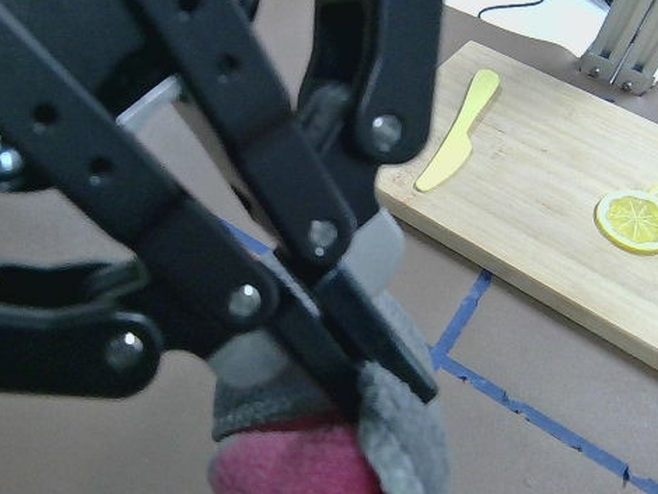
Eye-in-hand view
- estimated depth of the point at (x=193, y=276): 10 centimeters
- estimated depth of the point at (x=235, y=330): 11 centimeters
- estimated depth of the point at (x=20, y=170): 9 centimeters
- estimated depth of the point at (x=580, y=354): 43 centimeters
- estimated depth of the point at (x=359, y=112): 11 centimeters
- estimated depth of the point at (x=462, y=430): 39 centimeters
